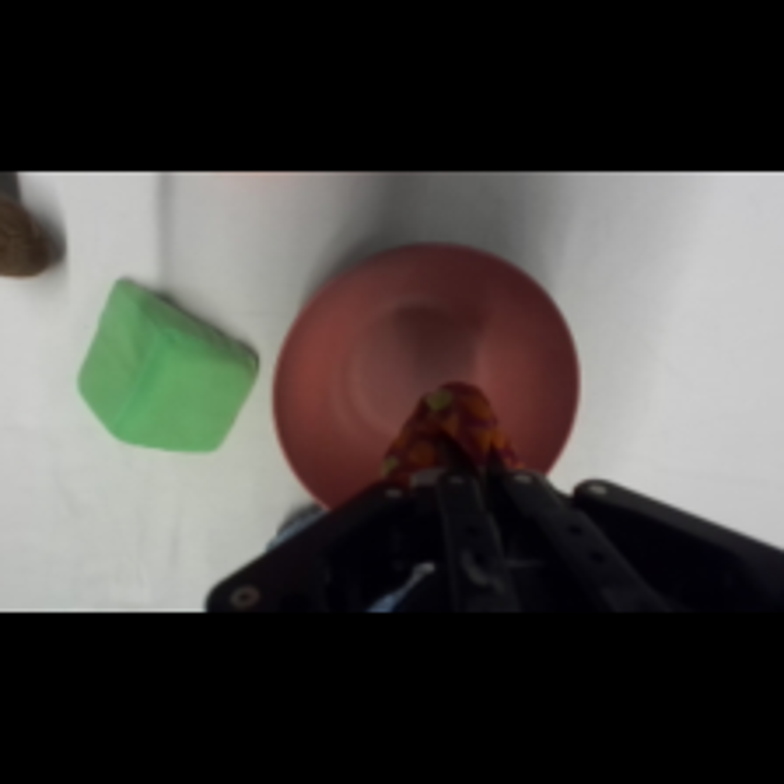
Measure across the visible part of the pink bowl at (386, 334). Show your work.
True size ≈ 16.5 cm
Edge pixels: (275, 392), (572, 343)
Size in the image = √((572 − 275)² + (392 − 343)²) = 301 px
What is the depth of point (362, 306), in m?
0.26
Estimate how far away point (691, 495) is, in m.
0.34
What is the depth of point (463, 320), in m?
0.28
